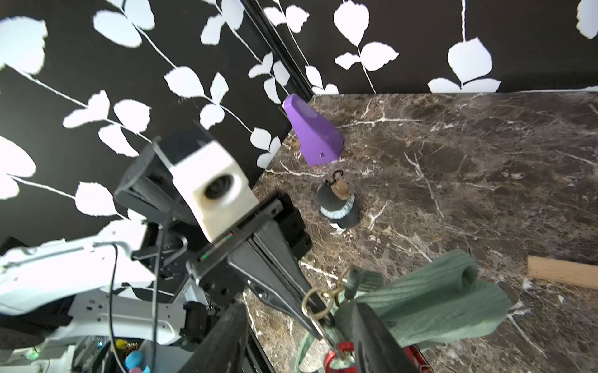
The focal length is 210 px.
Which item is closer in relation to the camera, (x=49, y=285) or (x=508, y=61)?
(x=49, y=285)

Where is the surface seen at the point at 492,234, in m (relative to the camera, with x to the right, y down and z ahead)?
(0.314, 0.063, 0.333)

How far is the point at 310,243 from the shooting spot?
218 millimetres

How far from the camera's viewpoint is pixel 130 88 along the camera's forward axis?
54.8 cm

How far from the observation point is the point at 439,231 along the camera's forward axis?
0.379 metres

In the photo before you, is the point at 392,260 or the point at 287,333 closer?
the point at 392,260

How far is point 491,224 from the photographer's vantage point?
34.0cm

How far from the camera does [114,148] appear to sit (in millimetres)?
564

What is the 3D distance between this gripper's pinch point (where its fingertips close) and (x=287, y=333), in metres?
0.437

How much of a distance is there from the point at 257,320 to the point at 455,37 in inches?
28.26

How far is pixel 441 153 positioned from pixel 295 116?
0.332 meters

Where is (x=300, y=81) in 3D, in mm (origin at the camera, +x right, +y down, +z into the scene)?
(16, -403, 815)

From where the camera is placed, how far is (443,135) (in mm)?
453

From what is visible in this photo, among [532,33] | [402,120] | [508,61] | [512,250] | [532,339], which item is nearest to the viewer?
[532,339]

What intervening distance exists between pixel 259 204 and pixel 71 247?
235mm

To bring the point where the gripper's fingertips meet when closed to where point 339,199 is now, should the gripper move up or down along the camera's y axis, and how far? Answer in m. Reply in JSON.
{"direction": "up", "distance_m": 0.036}

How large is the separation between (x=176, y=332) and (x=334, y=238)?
38.2 cm

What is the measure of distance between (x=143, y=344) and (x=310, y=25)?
1.116 m

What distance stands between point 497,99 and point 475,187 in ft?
0.630

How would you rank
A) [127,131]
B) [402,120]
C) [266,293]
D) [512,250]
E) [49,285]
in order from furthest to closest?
[127,131] → [402,120] → [512,250] → [49,285] → [266,293]

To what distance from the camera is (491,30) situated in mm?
366

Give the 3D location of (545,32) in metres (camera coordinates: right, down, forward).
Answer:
(0.391, -0.235, 0.328)

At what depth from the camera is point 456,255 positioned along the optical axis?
155mm

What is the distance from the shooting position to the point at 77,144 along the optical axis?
520mm

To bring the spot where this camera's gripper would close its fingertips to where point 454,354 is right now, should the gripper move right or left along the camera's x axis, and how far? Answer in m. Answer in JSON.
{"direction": "right", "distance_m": 0.227}

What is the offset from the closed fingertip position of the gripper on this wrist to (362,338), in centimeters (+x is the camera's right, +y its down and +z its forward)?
(2.4, 0.1, -1.6)

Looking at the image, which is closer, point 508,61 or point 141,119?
point 508,61
